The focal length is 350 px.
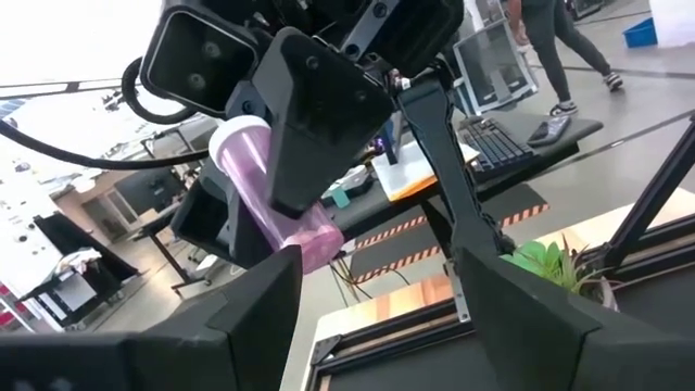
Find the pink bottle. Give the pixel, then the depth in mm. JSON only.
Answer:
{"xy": [252, 172], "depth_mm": 116}

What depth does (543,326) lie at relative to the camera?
0.221ft

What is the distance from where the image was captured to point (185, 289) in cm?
397.7

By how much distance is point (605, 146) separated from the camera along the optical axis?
7.867 feet

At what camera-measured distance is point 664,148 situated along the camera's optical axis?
6.789 feet

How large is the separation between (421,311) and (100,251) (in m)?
5.572

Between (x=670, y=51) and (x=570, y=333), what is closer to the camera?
(x=570, y=333)

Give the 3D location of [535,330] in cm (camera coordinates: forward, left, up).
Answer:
(7.0, -3.7, -2.6)

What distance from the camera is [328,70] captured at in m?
0.141

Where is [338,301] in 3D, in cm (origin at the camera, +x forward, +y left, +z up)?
(236.2, 8.3, -68.9)

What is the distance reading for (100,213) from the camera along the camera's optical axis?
15.957 ft

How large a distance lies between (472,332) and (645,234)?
30.4 centimetres

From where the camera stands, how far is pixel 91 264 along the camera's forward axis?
4.794 meters

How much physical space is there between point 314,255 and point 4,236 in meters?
6.049

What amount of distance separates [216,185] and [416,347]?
0.531 meters

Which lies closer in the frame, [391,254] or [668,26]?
[391,254]

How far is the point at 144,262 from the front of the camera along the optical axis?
502.9cm

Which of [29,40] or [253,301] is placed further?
[29,40]
